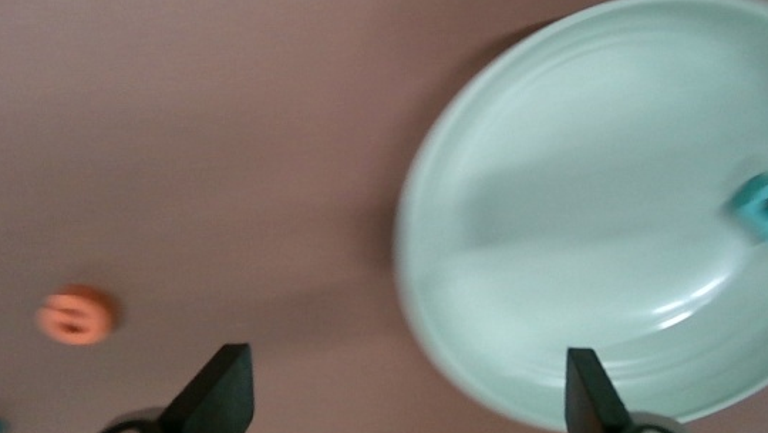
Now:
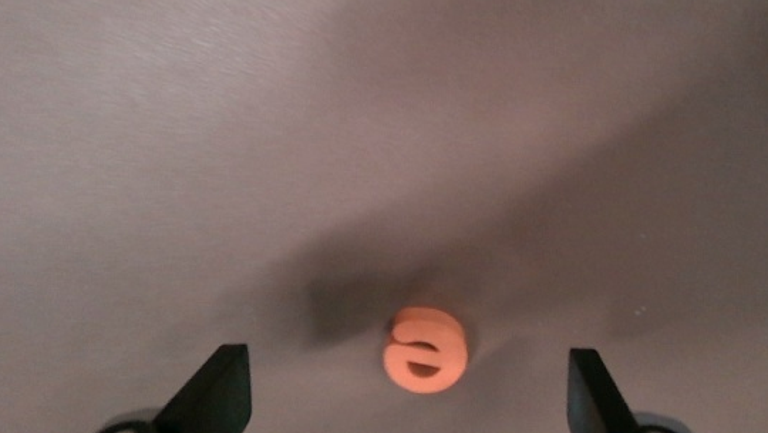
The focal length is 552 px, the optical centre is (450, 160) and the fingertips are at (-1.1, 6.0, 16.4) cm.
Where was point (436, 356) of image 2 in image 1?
[87, 320]
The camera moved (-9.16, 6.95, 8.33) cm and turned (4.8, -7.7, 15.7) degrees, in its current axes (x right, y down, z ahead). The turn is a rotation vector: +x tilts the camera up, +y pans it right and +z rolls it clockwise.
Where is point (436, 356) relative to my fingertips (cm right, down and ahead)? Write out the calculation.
Same point in image 1: (87, 320)
Lens distortion: small
Without the rotation = (87, 320) rotated by (-4.8, 7.7, -15.7) degrees = (233, 438)
Disparity in x = 233 - 436 = -203 px
Pixels from centre = 233 - 450 = -217 px
Depth = (focal length * move right - pixels from centre * move ahead) / disparity = (552 * (-9.16) - (-217) * 8.33) / (-203) = (-5056.32 - (-1807.61)) / (-203) = -3248.71 / (-203) = 16.0 cm
Right of the camera = (x - centre x) * depth / focal length = (436 - 450) * 16.0 / 552 = -0.4 cm
Down from the camera = (y - centre y) * depth / focal length = (356 - 160) * 16.0 / 552 = 5.7 cm
Offset = (right, down, depth) - fingertips = (-0.4, 5.7, 16.0) - (-1.1, 6.0, 16.4) = (0.7, -0.3, -0.4) cm
Between the fingers? yes
